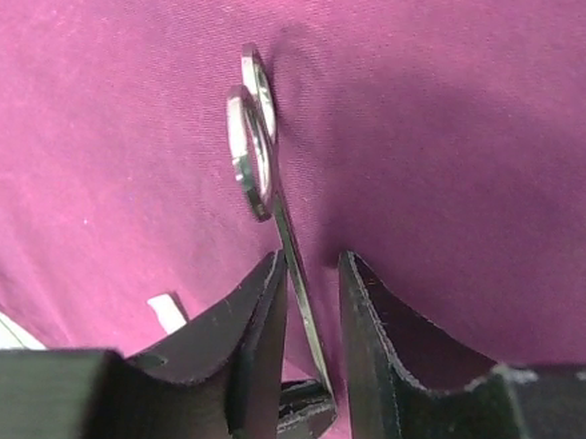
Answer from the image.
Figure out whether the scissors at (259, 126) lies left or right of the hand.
Left
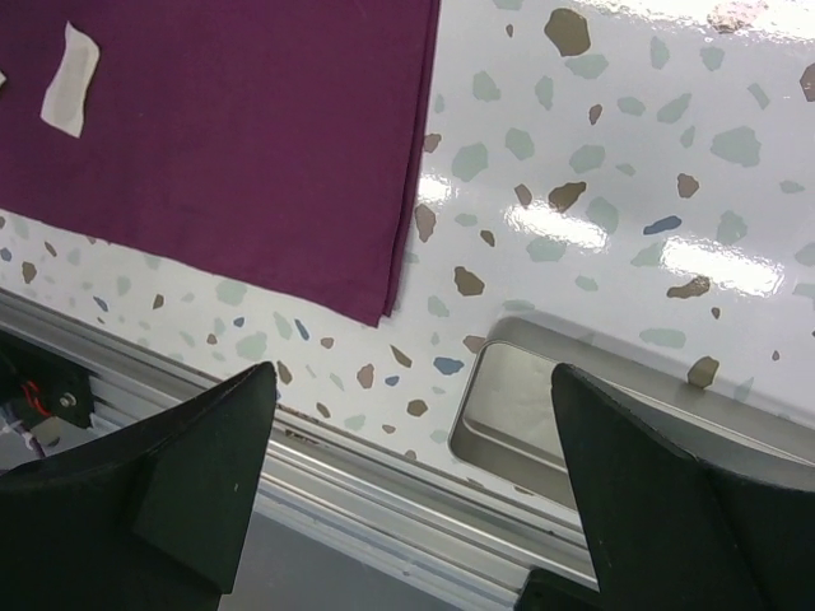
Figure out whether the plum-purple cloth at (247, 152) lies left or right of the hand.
Left
